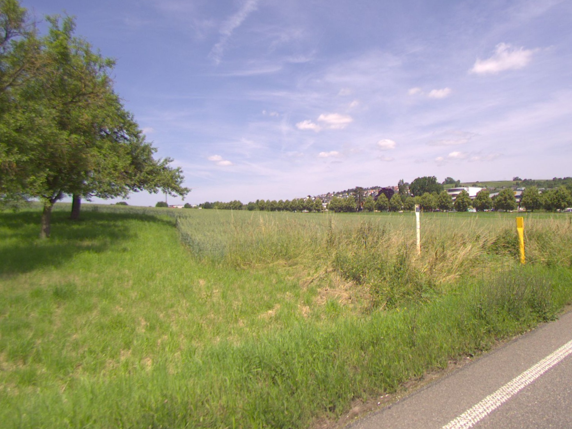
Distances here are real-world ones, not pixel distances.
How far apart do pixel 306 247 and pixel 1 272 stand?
6661 mm

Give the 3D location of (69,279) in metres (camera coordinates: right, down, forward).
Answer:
(-4.40, 1.27, 8.29)

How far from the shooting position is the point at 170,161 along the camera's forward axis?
79.0ft

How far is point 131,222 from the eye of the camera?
68.5 feet

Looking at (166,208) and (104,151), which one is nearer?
(104,151)

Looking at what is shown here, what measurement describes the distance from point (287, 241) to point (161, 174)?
14614mm

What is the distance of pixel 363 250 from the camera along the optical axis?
8.82m

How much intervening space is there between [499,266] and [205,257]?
22.8ft

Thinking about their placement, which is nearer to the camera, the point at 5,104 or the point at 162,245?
the point at 5,104

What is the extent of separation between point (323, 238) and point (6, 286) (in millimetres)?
6747

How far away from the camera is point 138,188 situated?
2573 cm

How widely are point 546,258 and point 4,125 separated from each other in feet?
39.3

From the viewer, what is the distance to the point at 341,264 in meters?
8.07

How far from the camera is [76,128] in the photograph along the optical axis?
1416cm

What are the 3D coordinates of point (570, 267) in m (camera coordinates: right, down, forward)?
(5.72, 1.04, 7.42)

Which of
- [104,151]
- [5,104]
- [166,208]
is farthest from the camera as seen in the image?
[166,208]

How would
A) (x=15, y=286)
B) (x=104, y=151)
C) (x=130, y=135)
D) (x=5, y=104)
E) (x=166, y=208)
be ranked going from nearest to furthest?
1. (x=15, y=286)
2. (x=5, y=104)
3. (x=104, y=151)
4. (x=130, y=135)
5. (x=166, y=208)

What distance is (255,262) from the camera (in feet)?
30.4

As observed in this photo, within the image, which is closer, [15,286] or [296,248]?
[15,286]

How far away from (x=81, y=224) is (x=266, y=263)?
44.3 ft

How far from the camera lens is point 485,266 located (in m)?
7.32

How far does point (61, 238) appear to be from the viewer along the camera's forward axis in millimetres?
14193

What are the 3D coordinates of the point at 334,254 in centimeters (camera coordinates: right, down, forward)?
(109, 87, 858)
